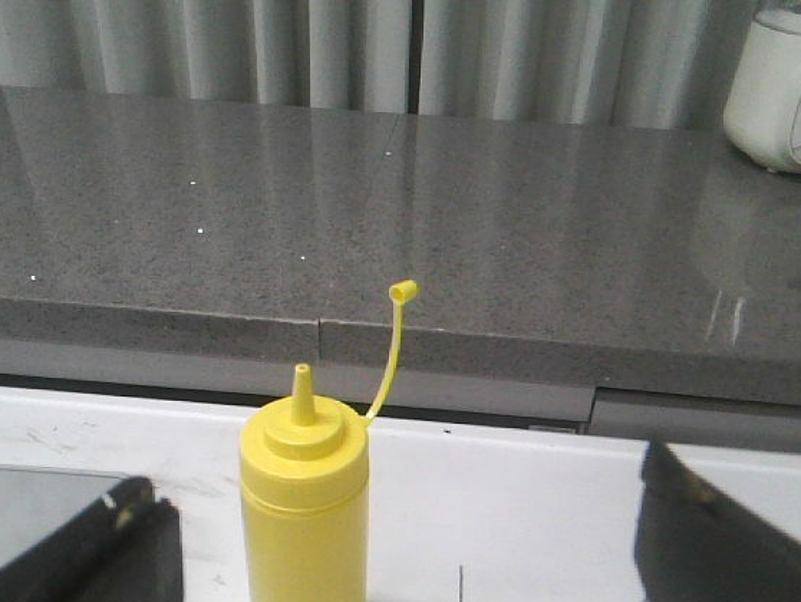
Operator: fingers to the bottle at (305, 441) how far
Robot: roughly 20.0 cm
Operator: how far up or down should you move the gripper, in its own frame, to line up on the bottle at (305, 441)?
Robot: down by 8.5 cm
